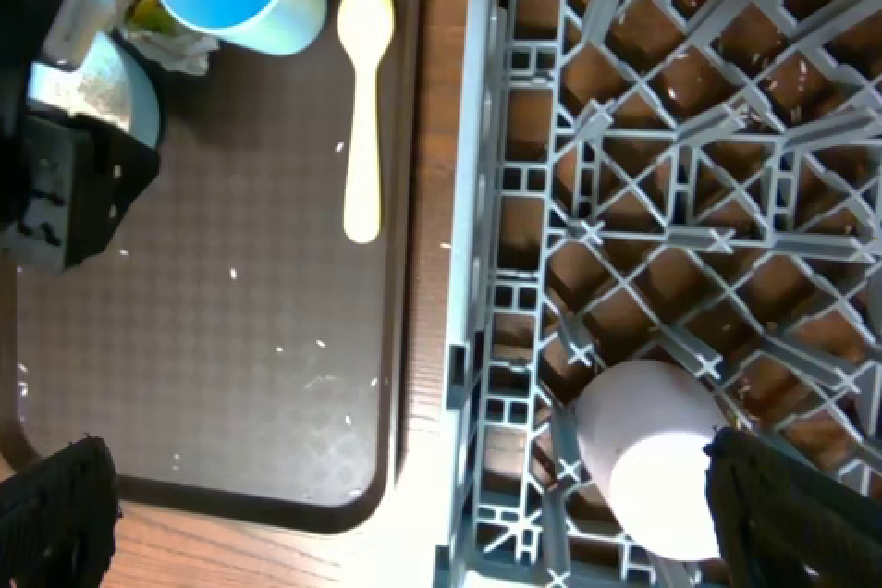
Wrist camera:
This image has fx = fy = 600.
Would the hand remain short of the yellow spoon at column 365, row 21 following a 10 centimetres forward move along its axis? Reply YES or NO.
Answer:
YES
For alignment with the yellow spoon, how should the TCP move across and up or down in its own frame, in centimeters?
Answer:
2.2 to the left, then 5.6 up
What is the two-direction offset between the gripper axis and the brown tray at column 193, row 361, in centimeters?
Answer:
14.1 to the left, then 15.5 down
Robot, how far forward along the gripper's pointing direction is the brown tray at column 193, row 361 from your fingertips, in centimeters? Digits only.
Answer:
26.9
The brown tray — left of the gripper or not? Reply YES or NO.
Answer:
YES
